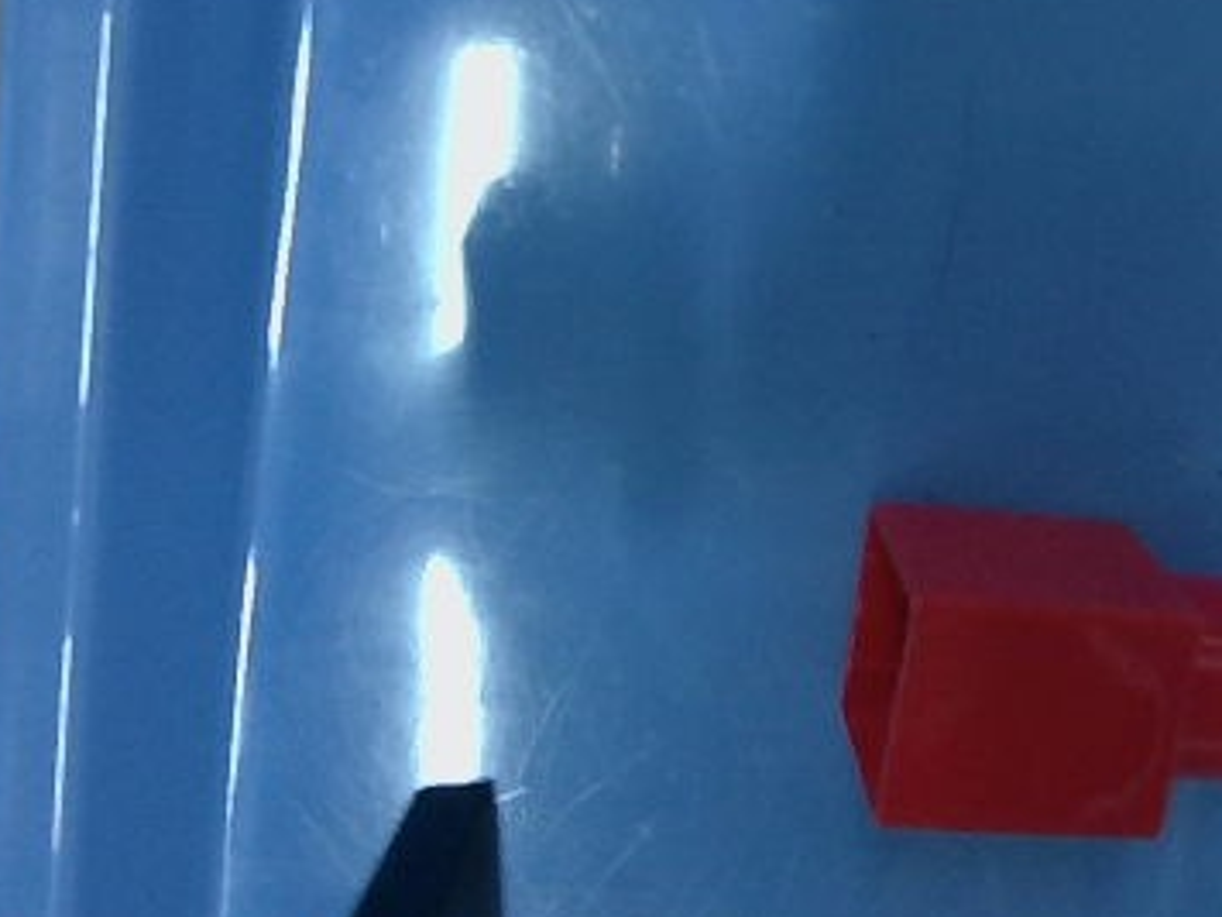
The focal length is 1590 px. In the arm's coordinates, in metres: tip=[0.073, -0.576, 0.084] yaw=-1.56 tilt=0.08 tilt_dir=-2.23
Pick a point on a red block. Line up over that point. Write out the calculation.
Red block: pixel (1041, 678)
Spot straight below the gripper: (866, 604)
Gap right in the picture ≈ 0.022 m
Gap up in the picture ≈ -0.006 m
Picture right, in the arm's axes = (cos(yaw), sin(yaw)) = (cos(-1.56), sin(-1.56)) = (0.011, -1.000)
Picture up, in the arm's axes = (-sin(yaw), cos(yaw)) = (1.000, 0.011)
Move = gap right · picture right + gap up · picture up = 0.022 · (0.011, -1.000) + (-0.006) · (1.000, 0.011) = (-0.006, -0.022) m
Target = tip + move = (0.073, -0.576) + (-0.006, -0.022) = (0.067, -0.598) m
Length of the move = √((-0.006)² + (-0.022)²) = 0.023 m
Lined up already (within 0.02 m)? 0.023 ≥ 0.02, so no
